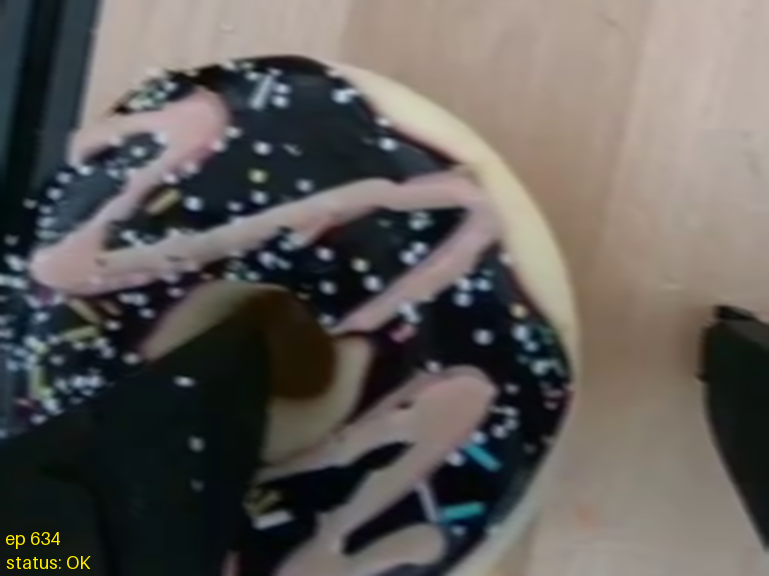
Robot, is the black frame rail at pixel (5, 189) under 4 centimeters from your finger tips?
no

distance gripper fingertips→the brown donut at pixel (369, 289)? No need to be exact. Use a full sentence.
From the fingertips, the distance to the brown donut at pixel (369, 289) comes to 3 centimeters.

